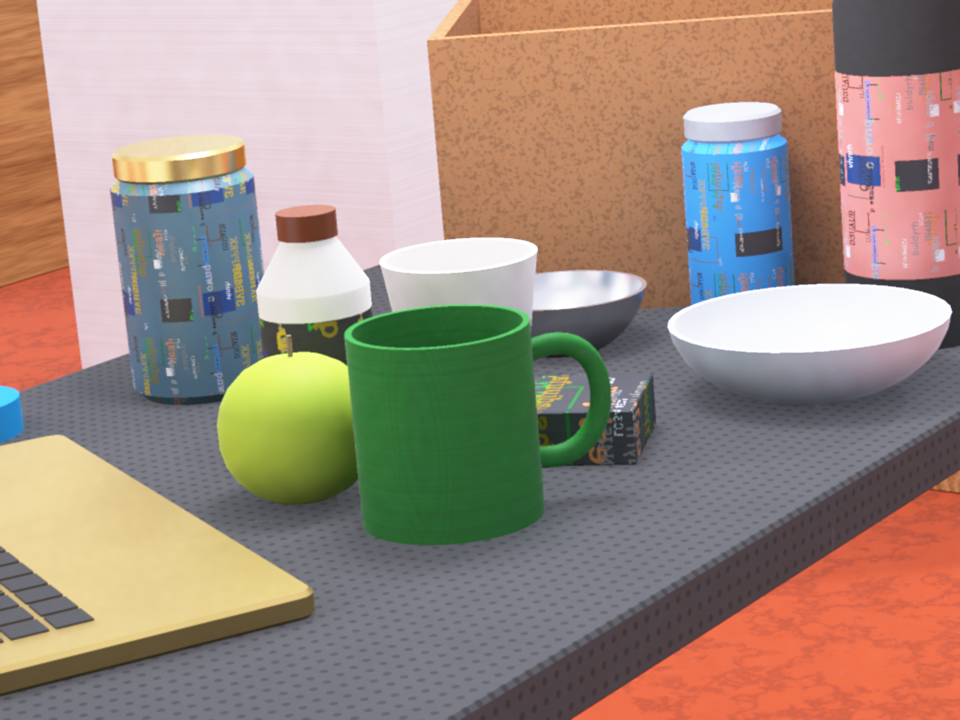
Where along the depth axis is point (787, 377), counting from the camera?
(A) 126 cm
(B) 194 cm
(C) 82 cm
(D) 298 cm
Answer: A
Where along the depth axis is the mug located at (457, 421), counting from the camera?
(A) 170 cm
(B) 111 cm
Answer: B
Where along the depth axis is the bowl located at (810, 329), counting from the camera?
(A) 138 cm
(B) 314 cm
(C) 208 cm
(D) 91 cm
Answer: A
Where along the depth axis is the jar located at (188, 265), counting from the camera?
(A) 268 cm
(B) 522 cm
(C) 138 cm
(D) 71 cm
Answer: C
